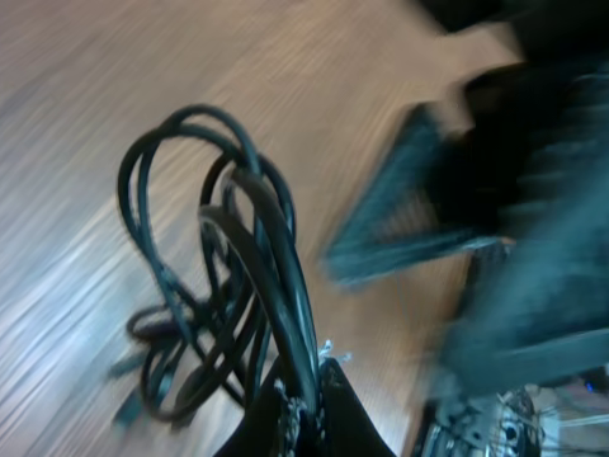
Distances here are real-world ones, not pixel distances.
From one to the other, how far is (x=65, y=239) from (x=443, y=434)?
387mm

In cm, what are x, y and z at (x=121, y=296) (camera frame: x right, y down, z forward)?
(-15.0, 5.6, 34.1)

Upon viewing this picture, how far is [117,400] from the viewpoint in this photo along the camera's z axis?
1.035 ft

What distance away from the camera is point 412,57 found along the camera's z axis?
23.66 inches

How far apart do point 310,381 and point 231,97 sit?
1.368ft

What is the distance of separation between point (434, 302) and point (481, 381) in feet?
1.330

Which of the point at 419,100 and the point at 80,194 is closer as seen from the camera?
the point at 80,194

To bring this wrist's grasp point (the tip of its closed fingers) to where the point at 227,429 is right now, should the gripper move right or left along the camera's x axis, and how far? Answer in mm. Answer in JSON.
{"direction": "left", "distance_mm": 65}

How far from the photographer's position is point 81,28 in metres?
0.403

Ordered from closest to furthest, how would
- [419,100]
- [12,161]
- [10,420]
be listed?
[10,420]
[12,161]
[419,100]

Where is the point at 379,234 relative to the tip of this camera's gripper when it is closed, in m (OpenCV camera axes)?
(0.028, -0.032, 0.064)

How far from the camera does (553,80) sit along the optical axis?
0.371ft

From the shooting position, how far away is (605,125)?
8.2cm

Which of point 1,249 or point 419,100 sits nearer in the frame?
point 1,249

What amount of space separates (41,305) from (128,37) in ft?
0.899

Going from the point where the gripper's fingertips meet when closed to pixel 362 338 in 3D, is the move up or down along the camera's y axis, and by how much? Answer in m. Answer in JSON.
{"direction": "down", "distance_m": 0.078}

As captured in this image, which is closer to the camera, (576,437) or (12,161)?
(12,161)

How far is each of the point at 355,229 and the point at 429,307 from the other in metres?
0.345

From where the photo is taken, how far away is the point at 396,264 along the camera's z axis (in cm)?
16.4

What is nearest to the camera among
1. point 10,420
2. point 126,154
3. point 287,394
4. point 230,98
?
point 287,394

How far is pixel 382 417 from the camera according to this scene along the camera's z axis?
0.401 metres

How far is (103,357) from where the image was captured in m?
0.321

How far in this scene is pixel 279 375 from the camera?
0.262 feet

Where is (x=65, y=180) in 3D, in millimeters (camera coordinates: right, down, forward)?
(-202, -40, 352)

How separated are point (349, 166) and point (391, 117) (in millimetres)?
112

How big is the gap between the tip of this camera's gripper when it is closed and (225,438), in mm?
287

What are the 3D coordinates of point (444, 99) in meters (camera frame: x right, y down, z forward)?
(0.207, -0.189, 0.601)
